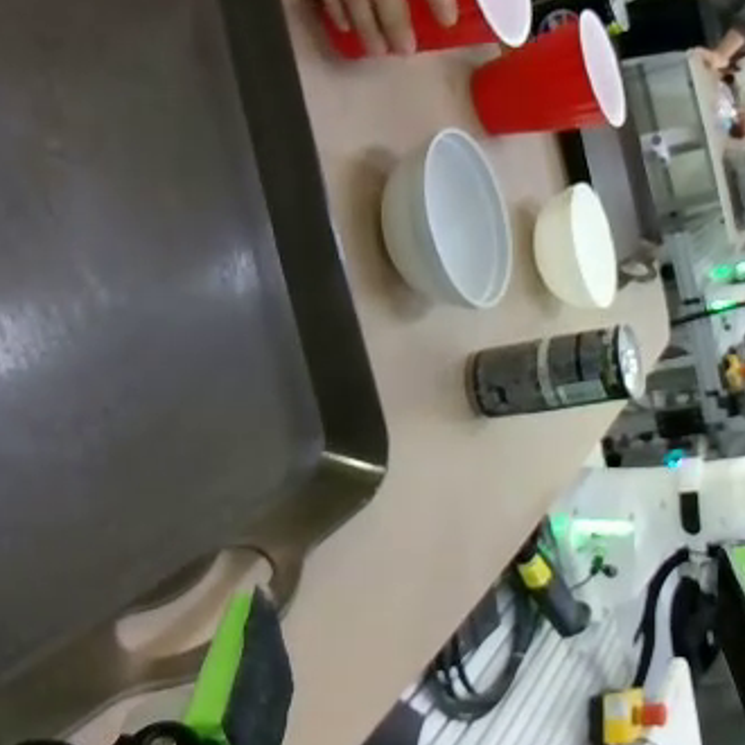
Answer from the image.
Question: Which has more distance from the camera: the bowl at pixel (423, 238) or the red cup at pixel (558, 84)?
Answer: the red cup

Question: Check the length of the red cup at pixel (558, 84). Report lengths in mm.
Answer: 115 mm

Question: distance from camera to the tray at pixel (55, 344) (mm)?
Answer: 288 mm

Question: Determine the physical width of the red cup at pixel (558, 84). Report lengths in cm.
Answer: 7.2 cm

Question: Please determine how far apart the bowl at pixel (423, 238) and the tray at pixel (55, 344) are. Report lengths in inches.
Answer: 8.7 in

